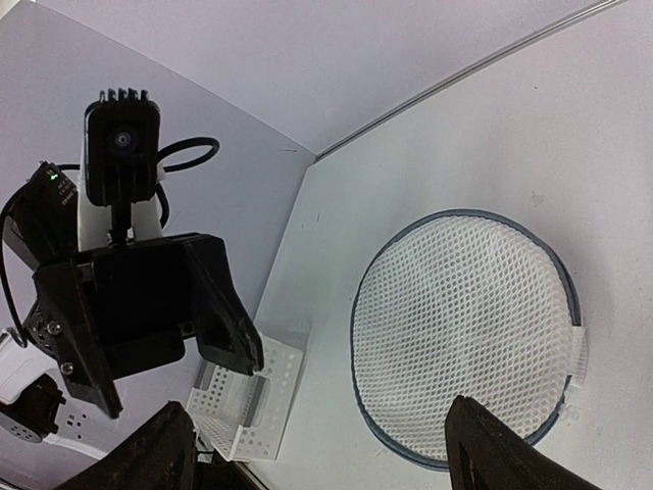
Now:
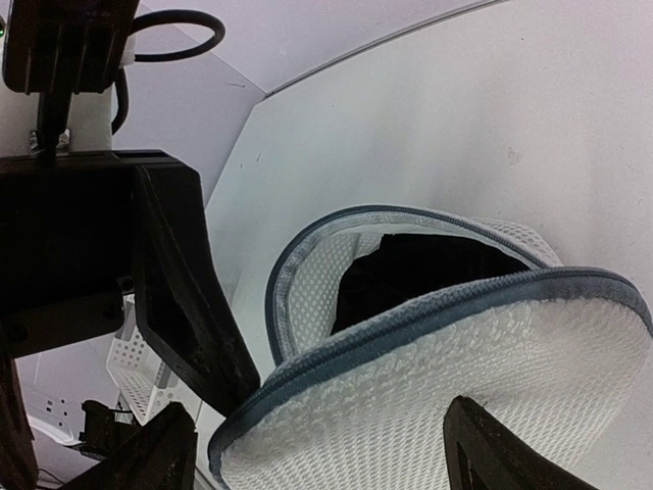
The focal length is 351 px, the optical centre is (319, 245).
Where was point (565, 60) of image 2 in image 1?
[572, 102]
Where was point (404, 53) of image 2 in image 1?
[436, 111]
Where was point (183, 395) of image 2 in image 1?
[266, 434]
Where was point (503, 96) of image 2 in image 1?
[523, 144]
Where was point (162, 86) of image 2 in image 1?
[222, 157]
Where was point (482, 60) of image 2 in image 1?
[503, 112]
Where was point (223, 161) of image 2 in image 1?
[285, 222]
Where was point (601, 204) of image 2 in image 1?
[609, 229]
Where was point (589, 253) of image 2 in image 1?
[601, 272]
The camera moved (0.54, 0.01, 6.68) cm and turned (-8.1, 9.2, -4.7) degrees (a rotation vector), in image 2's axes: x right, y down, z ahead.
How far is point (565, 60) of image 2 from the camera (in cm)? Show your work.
In image 1: (572, 102)
Lens distortion: too large to triangulate
Depth ~ 25.8 cm
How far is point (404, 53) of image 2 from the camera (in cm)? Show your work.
In image 1: (436, 111)
Lens distortion: too large to triangulate
Depth ~ 45.4 cm
